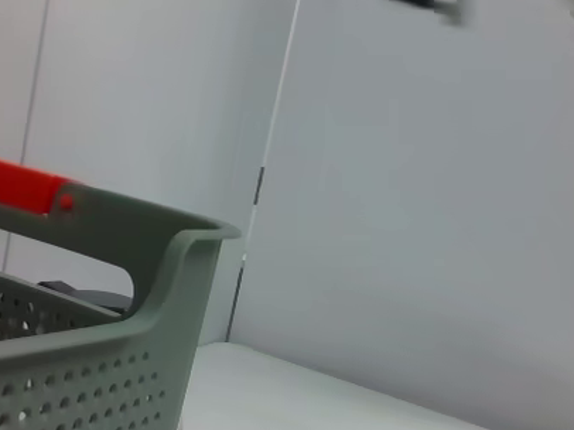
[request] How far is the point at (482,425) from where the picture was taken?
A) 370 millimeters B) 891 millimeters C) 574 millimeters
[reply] B)
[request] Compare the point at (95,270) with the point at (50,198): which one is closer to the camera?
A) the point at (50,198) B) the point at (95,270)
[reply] A)
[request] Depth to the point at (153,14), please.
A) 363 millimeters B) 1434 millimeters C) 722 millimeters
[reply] C)
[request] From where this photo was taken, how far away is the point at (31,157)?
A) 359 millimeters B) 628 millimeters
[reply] B)
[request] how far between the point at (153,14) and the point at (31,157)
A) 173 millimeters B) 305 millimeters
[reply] A)
